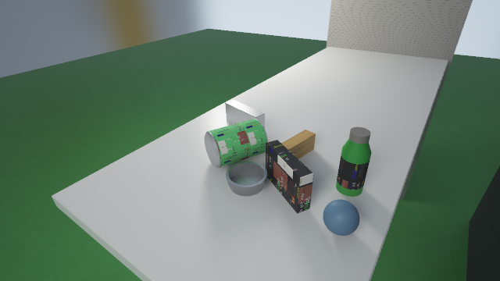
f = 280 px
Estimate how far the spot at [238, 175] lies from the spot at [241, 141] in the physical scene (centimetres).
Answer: 6.3
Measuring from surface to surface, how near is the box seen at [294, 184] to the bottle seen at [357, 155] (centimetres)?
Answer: 6.9
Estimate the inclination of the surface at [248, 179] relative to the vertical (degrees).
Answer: 90
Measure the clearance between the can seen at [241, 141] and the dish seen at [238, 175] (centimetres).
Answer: 1.3
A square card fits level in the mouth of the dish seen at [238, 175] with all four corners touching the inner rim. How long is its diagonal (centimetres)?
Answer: 6.4
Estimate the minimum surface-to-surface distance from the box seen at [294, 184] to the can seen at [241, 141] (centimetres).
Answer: 4.3
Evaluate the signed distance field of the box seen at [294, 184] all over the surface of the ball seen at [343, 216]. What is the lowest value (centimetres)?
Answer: 3.0
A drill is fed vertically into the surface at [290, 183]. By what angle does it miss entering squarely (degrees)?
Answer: 90
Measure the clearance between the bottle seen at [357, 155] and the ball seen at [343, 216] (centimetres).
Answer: 5.3
